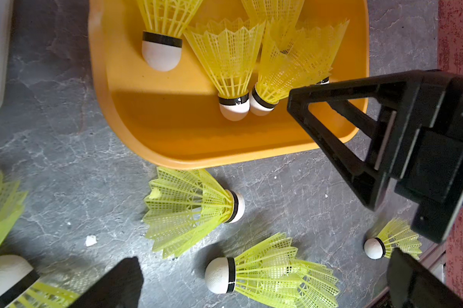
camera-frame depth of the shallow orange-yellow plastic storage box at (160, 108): 202 mm
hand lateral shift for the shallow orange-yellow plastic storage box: left by 82 mm
